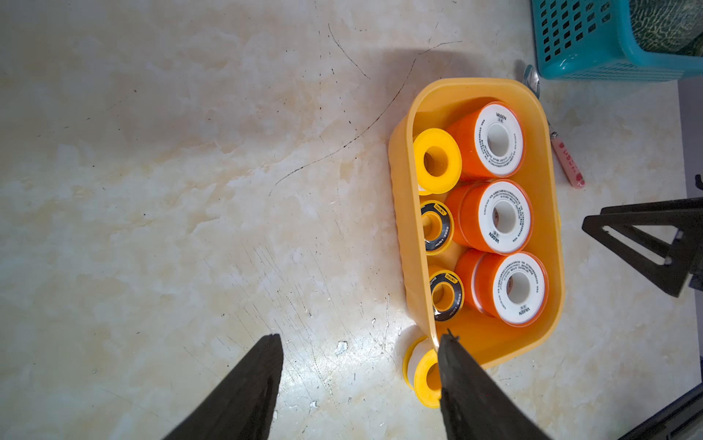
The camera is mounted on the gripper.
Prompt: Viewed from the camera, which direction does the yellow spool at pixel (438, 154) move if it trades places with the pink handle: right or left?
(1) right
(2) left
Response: 1

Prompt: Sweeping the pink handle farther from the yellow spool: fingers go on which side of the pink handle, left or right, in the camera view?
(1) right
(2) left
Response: 2

